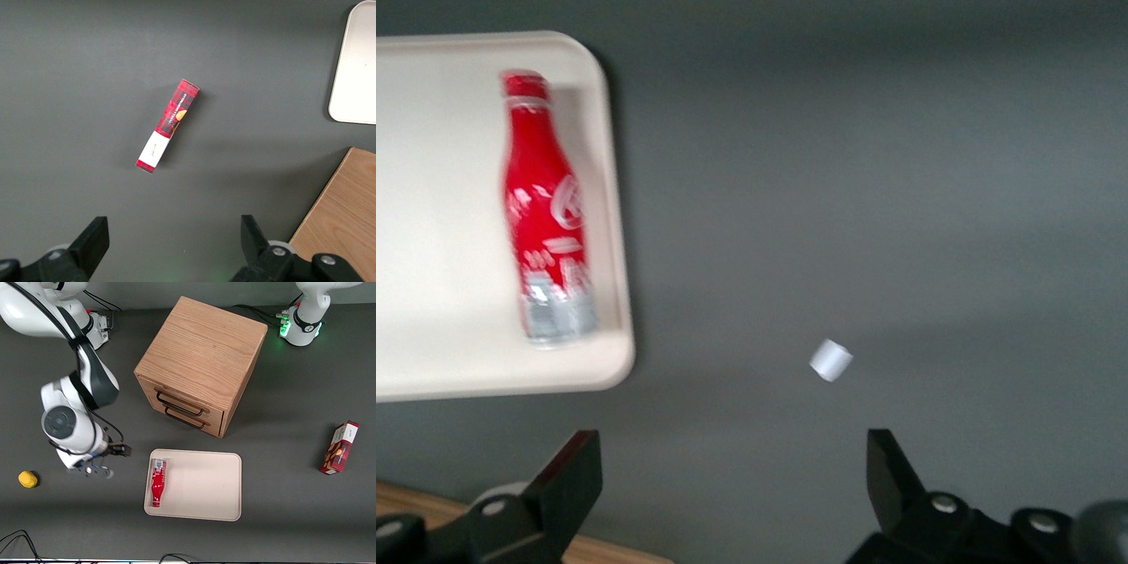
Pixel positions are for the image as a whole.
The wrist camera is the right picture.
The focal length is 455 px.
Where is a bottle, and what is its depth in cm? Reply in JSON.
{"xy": [547, 213], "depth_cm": 32.9}
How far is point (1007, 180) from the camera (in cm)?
36.3
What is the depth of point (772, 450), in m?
0.39
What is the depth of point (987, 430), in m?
0.40
